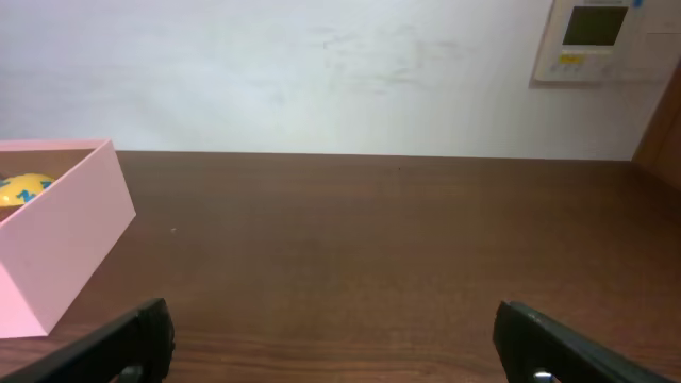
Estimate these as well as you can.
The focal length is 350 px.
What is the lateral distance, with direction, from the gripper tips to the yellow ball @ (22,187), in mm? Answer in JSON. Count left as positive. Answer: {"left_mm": 334}
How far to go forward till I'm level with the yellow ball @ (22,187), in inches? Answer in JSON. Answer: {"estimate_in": 10.0}
